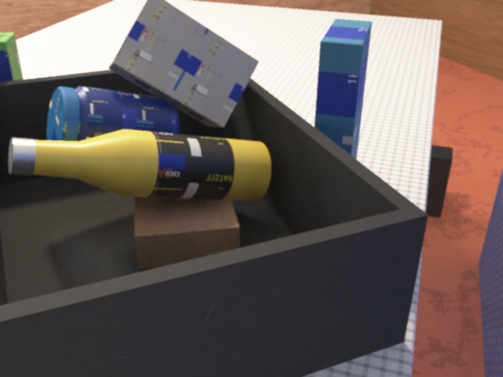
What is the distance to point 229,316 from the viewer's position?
372 mm

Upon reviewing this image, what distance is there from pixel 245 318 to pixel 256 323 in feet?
0.04

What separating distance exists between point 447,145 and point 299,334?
2.16 m

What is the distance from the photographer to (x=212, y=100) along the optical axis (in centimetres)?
58.1

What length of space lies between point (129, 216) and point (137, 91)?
0.16 metres

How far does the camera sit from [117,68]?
0.57 meters

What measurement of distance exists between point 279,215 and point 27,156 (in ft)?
0.86

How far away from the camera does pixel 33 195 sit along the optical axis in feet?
2.14

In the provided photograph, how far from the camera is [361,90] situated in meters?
0.57

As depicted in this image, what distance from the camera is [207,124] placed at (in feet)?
2.06

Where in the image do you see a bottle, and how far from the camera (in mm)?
[152, 164], 503 mm

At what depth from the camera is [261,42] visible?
1.22m

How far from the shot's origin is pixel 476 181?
7.011 ft

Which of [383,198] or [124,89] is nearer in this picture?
[383,198]

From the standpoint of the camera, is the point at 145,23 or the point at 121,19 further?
the point at 121,19

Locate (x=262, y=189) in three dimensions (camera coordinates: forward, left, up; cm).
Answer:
(56.5, -1.1, -0.1)

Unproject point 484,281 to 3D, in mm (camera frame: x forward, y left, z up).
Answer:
(1538, -617, -247)

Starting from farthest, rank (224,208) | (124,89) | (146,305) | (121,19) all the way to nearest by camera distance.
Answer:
(121,19), (124,89), (224,208), (146,305)
